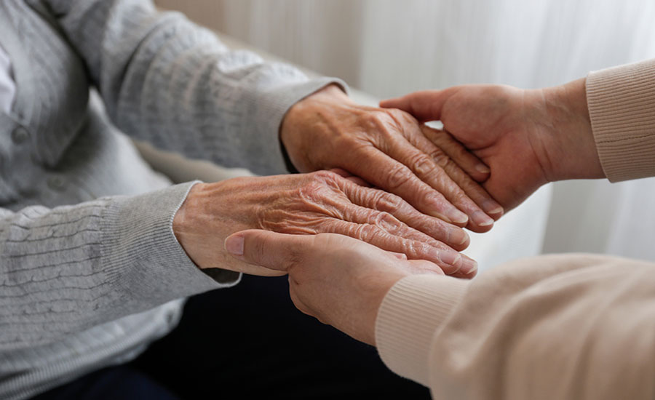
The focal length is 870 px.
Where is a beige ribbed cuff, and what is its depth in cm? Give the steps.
Pixel: (415, 321)
Endpoints: (393, 371), (437, 275)
Span in pixels = √((437 - 393)² + (371 - 275)²) = 106 px
True span ≈ 5.8 cm
Distance from the camera = focal length · true span / span in pixels = 870 · 5.8 / 106 = 47.6 cm
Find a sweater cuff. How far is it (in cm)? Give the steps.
Pixel: (153, 249)
Endpoints: (116, 197), (185, 296)
Span in pixels = √((185 - 116)² + (296 - 197)²) = 121 px
True span ≈ 8.4 cm
Distance from the camera = focal length · true span / span in pixels = 870 · 8.4 / 121 = 60.4 cm
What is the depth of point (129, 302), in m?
0.63
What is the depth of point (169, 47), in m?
0.76
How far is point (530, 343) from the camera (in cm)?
43.5
